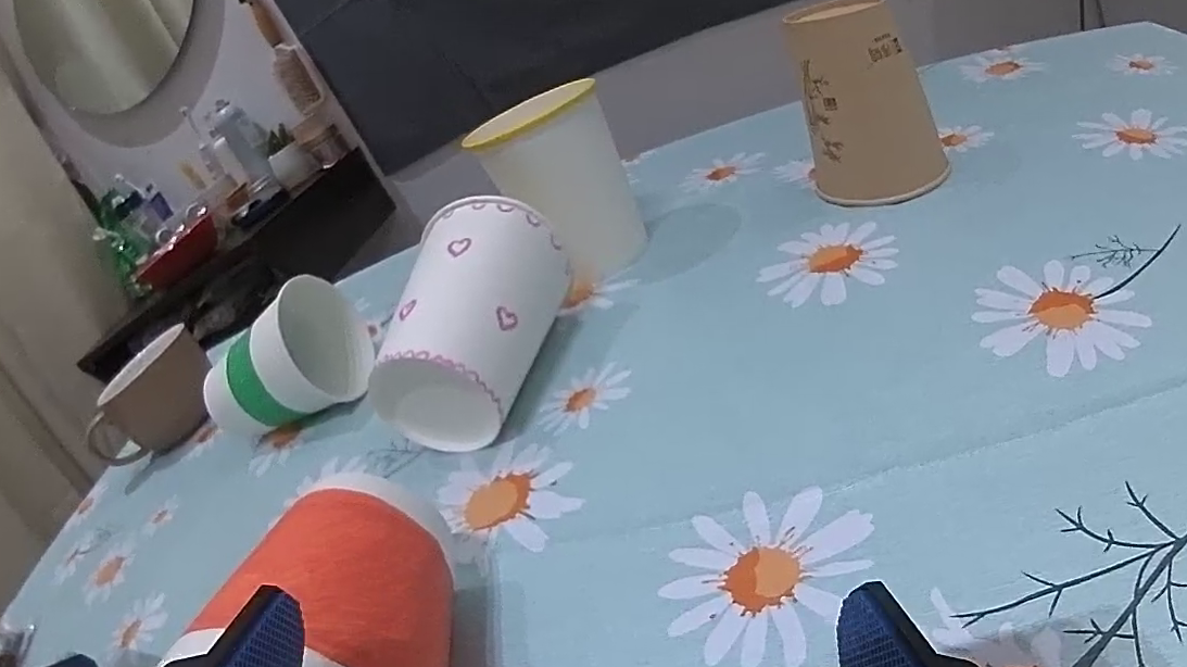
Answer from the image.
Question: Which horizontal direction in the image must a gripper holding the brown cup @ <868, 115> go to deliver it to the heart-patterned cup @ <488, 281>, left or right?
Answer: left

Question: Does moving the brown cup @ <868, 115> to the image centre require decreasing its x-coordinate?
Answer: yes

